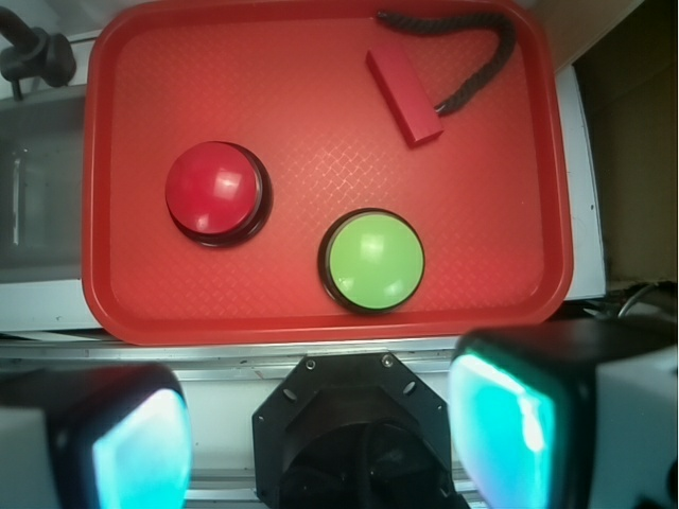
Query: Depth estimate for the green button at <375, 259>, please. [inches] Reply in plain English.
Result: Along the camera's viewing axis, the green button at <375, 259> is 10 inches out.
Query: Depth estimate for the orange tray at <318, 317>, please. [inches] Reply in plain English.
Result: Along the camera's viewing axis, the orange tray at <318, 317> is 12 inches out.
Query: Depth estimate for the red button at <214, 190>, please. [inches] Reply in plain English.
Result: Along the camera's viewing axis, the red button at <214, 190> is 10 inches out.
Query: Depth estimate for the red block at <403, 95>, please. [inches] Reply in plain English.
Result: Along the camera's viewing axis, the red block at <403, 95> is 11 inches out.
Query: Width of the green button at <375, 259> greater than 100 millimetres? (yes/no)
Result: no
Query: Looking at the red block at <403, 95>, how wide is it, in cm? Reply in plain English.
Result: The width across the red block at <403, 95> works out to 3 centimetres.
